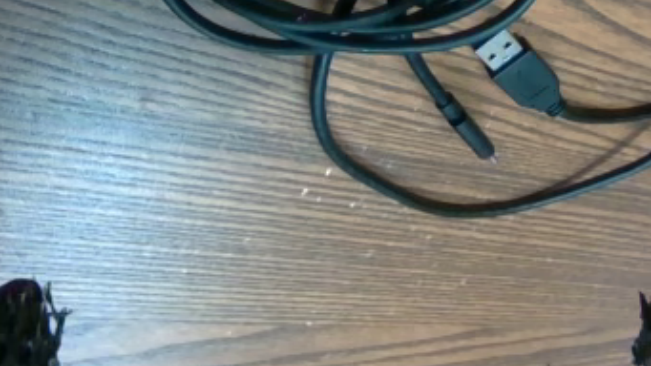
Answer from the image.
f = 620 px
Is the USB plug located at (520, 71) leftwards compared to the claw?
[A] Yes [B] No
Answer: B
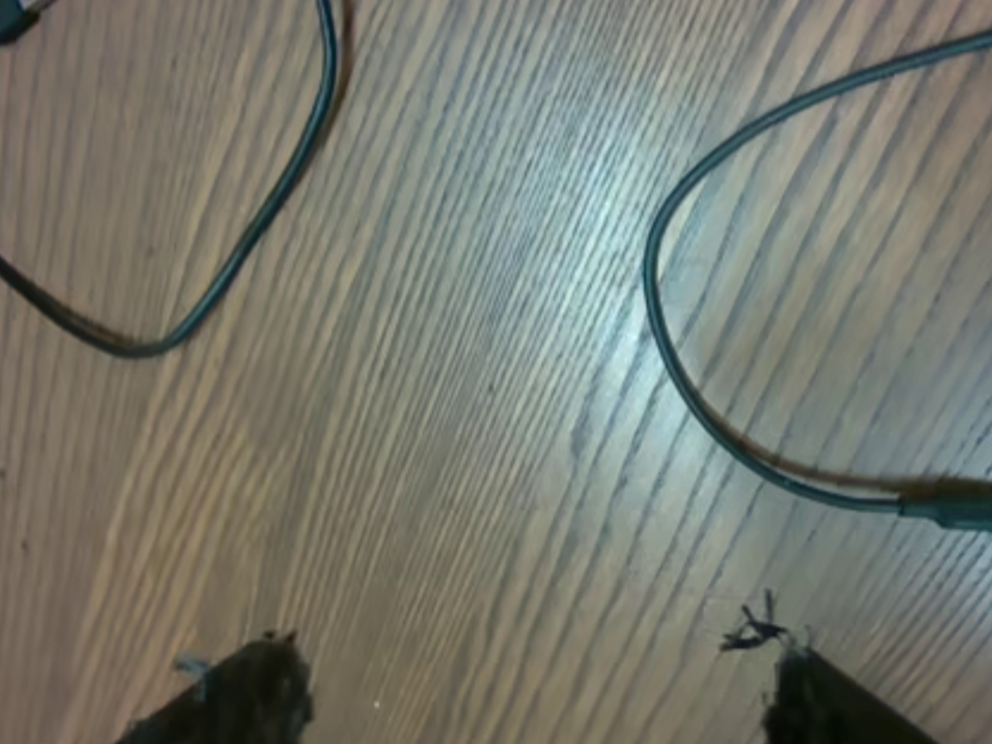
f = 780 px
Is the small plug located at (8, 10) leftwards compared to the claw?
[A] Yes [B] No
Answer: A
